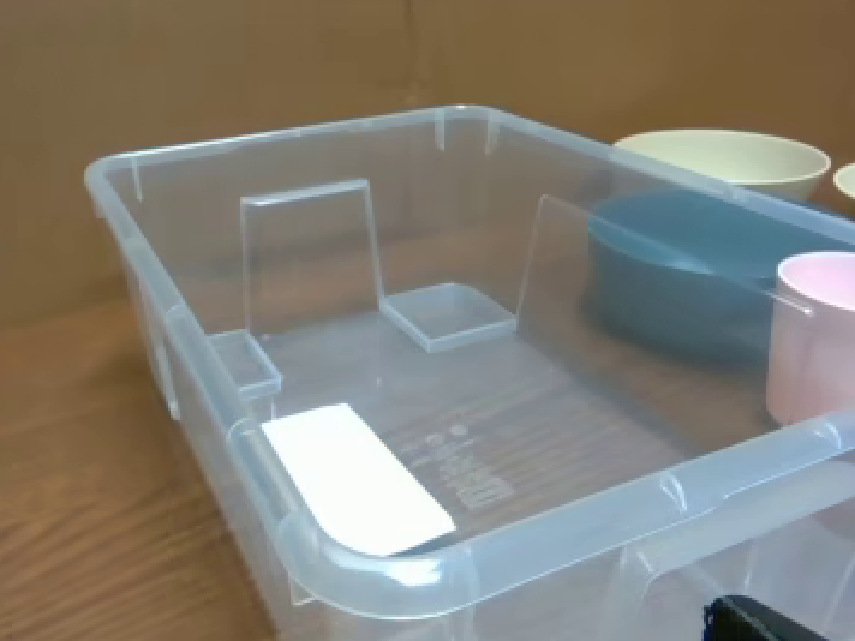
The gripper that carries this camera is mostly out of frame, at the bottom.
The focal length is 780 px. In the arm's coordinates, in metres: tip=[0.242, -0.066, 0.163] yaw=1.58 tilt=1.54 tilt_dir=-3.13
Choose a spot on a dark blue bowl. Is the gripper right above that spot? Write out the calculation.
Dark blue bowl: pixel (690, 250)
Spot straight below the gripper: below the picture
Offset right in the picture ≈ 0.180 m
Offset up in the picture ≈ 0.297 m
Picture right, in the arm's axes = (cos(yaw), sin(yaw)) = (cos(1.58), sin(1.58)) = (-0.009, 1.000)
Picture up, in the arm's axes = (-sin(yaw), cos(yaw)) = (-1.000, -0.009)
Move = offset right × picture right + offset up × picture up = 0.180 × (-0.009, 1.000) + 0.297 × (-1.000, -0.009) = (-0.299, 0.177) m
Goal = tip + move = (0.242, -0.066) + (-0.299, 0.177) = (-0.057, 0.111) m
Distance to move = √((-0.299)² + 0.177²) = 0.347 m
Lined up (within 0.02 m)? 0.347 ≥ 0.02, so no
